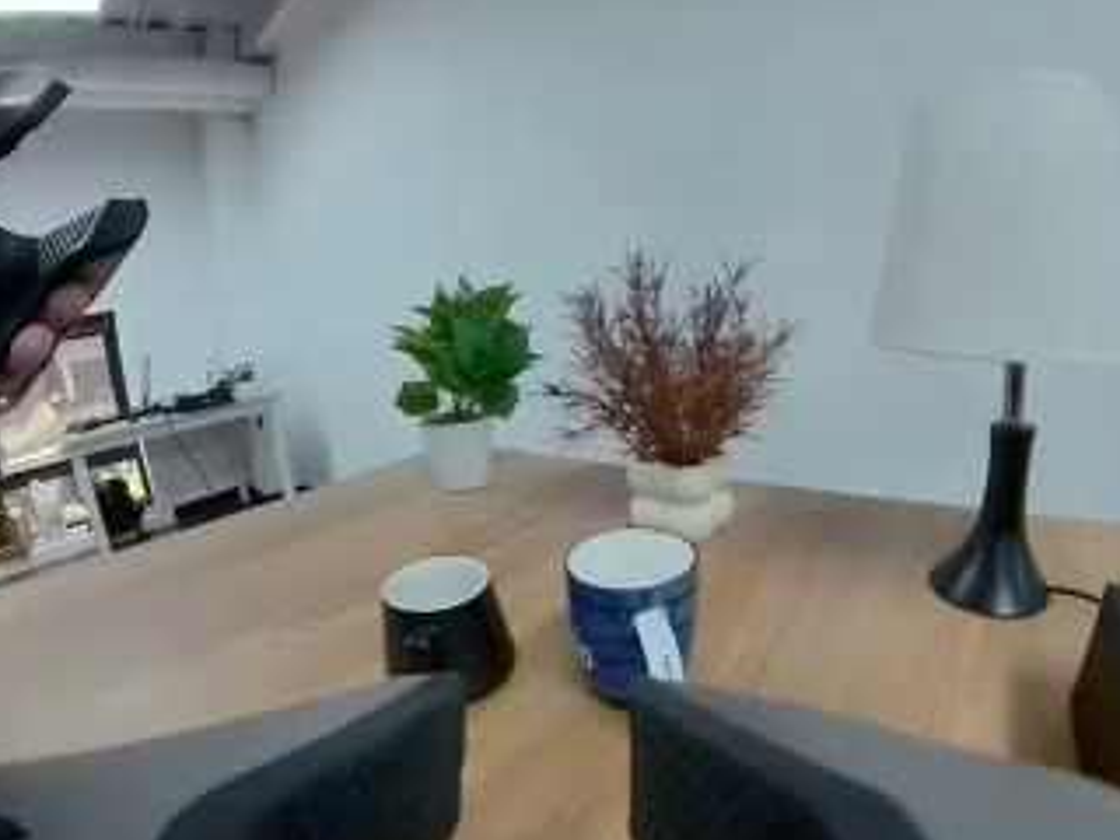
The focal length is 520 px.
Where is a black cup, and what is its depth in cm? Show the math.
Location: (439, 617)
Edge pixels: (383, 628), (505, 628)
Size in the image = 505 - 383 = 122 px
Physical size ≈ 7.7 cm
Depth = focal length * physical size / size in the image = 520 * 7.7 / 122 = 32.8 cm
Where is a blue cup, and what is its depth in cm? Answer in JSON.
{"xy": [631, 603], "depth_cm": 26.6}
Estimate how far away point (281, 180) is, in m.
2.41
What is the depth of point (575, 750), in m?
0.27
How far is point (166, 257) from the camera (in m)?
2.68
